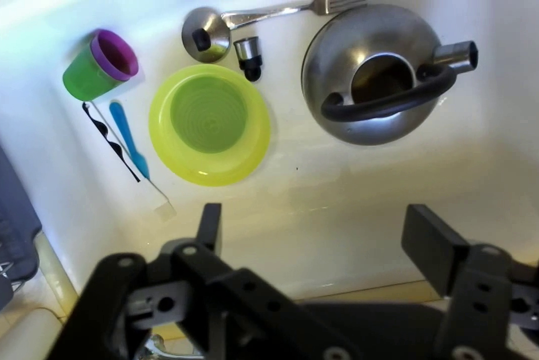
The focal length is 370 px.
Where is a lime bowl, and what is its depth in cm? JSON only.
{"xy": [208, 111], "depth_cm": 55.8}
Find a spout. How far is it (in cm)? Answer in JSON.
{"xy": [456, 55], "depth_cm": 42.4}
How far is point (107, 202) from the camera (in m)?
0.68
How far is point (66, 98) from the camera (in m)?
0.62
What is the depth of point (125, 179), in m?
0.67
